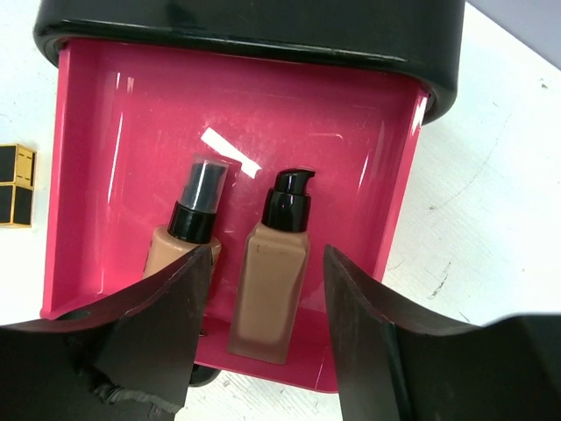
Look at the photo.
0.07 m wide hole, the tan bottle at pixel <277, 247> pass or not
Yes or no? Yes.
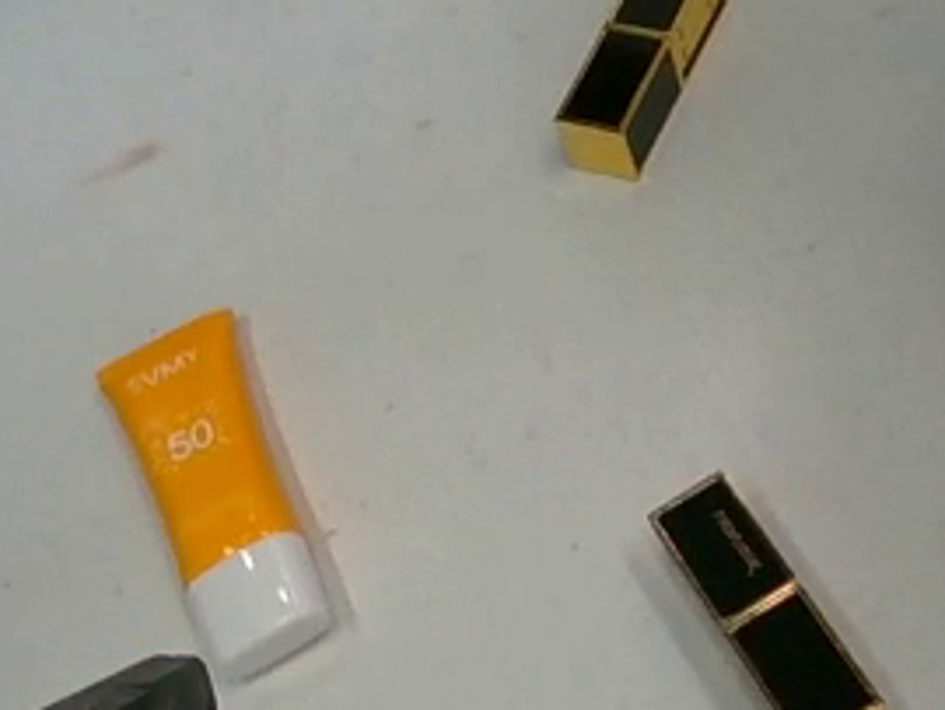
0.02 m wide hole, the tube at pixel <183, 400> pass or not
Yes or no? No.
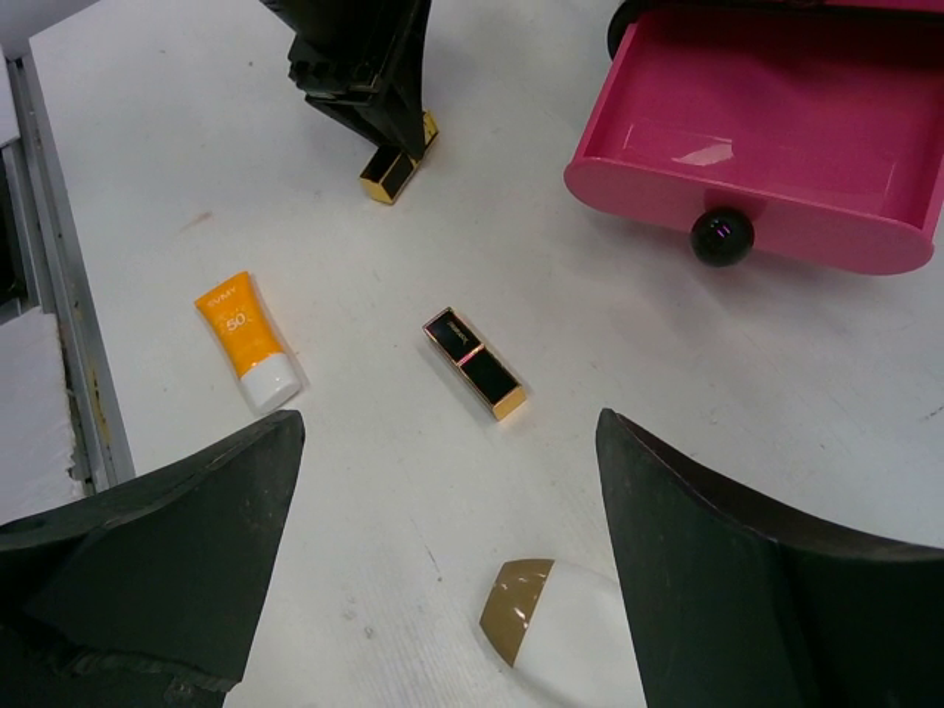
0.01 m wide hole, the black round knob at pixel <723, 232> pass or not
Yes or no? No.
